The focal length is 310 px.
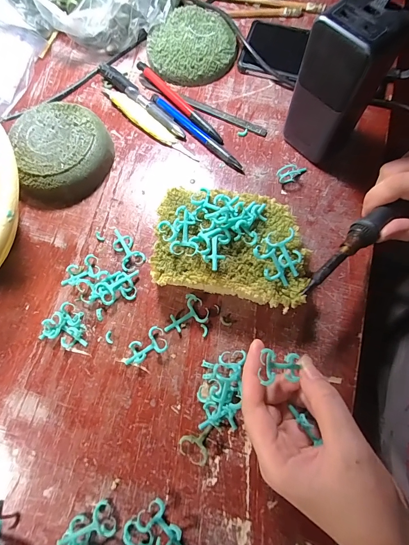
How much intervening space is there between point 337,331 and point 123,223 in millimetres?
229

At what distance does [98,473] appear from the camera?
26.4cm

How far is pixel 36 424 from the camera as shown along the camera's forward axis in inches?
10.81

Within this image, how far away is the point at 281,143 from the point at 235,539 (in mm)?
358

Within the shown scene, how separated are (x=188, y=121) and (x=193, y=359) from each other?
0.253 metres

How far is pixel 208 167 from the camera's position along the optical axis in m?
0.332

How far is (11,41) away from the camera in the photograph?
1.206 ft

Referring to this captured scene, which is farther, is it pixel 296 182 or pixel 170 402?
pixel 296 182

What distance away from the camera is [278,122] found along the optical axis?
1.126 feet

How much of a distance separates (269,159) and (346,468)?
0.276 meters

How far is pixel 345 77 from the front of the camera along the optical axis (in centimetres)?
22.4

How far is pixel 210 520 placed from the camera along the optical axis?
9.92 inches

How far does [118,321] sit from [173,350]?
0.192 feet

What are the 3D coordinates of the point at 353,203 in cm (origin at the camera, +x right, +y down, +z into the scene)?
(15.1, -7.1, 31.4)

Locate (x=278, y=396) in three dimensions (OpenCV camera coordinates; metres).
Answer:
(0.056, 0.092, 0.242)

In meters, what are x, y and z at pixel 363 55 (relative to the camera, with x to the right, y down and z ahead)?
(0.109, -0.149, 0.206)

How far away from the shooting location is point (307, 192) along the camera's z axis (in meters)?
0.320

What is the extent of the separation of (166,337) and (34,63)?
376 mm

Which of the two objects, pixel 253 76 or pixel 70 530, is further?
pixel 253 76

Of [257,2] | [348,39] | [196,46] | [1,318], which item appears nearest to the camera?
[348,39]

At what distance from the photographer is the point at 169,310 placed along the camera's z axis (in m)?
0.295

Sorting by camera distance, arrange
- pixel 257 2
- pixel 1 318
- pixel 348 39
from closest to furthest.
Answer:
pixel 348 39, pixel 1 318, pixel 257 2

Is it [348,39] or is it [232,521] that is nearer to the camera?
[348,39]
